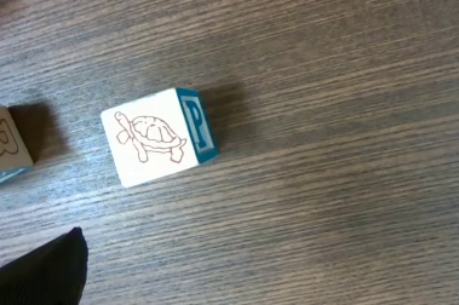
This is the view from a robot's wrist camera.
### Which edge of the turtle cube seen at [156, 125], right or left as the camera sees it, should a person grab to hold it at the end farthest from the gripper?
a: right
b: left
b: left

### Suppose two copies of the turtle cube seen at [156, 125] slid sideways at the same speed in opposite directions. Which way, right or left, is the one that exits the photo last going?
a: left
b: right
b: right

